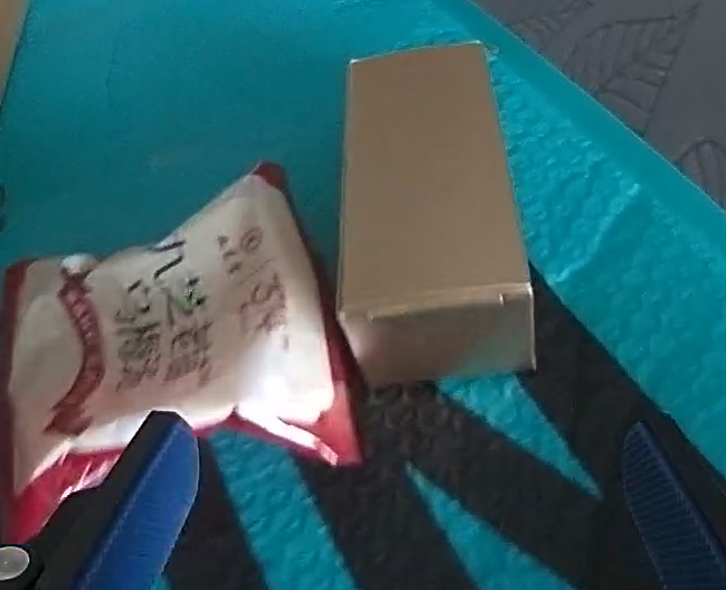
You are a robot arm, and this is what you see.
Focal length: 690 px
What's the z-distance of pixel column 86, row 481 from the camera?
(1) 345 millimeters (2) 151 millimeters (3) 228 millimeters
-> 2
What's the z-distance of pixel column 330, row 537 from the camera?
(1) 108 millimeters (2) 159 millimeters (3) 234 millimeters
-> 2
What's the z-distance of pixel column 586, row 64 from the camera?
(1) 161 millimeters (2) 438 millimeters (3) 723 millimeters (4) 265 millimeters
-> 2
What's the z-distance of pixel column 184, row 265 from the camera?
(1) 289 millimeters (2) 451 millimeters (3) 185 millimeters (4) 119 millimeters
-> 3
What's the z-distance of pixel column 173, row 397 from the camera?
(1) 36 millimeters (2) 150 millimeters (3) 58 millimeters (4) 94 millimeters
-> 2
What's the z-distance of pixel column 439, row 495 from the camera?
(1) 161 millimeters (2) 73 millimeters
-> 1
